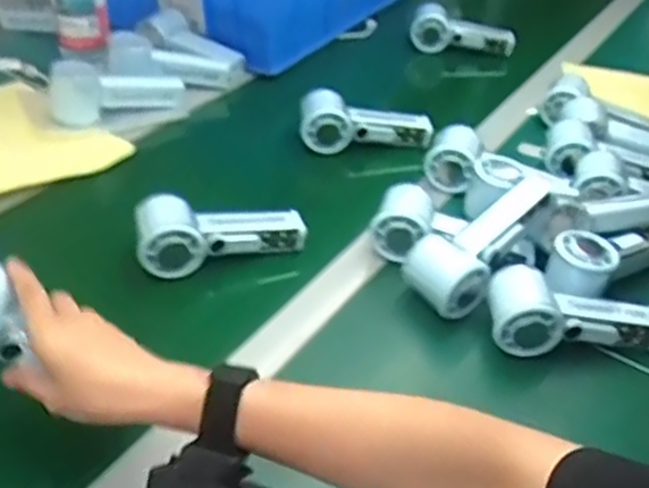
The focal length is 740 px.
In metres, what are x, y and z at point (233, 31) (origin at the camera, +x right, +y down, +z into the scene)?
(-0.125, -0.291, 1.021)

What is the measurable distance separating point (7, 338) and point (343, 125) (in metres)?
0.485

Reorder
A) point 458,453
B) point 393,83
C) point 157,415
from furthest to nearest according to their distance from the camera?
point 393,83 → point 157,415 → point 458,453

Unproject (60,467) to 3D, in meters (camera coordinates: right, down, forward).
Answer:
(-0.197, 0.167, 0.560)

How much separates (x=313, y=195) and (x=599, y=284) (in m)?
0.421

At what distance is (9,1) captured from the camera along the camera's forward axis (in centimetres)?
108.7

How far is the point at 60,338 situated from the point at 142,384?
0.065 m

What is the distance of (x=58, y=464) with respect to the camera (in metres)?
0.560

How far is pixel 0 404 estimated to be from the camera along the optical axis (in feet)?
1.893

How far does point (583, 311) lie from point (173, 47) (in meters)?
0.667

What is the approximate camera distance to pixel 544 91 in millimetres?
980

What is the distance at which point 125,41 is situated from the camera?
3.213 feet

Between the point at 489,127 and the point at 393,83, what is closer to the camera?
the point at 489,127

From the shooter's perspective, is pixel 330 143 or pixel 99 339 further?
pixel 330 143

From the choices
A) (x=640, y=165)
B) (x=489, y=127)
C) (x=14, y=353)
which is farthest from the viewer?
(x=489, y=127)

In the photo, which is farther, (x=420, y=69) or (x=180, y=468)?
(x=420, y=69)

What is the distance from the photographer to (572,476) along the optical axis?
1.151ft

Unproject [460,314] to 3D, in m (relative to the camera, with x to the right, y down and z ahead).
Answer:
(0.119, 0.062, 0.642)

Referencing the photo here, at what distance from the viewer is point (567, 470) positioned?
35.5 centimetres

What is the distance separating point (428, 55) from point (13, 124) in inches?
25.14

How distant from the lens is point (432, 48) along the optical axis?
3.857ft

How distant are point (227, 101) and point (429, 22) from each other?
349mm

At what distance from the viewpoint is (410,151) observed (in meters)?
0.913
